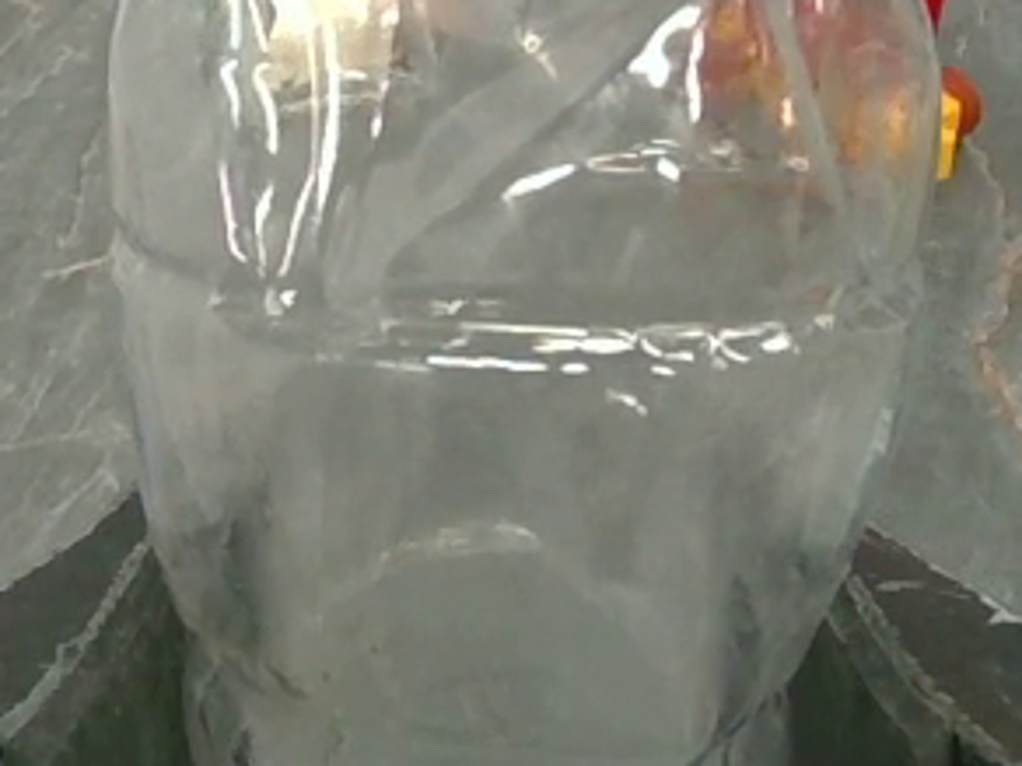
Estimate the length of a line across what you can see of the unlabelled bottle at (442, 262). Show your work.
Actual span ≈ 5.0 cm
Endpoints: (113, 262), (918, 262)
Apparent span = 918 − 113 = 805 px
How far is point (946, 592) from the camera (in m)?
0.100
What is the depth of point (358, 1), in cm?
8.6
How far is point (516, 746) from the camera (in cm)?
9.2
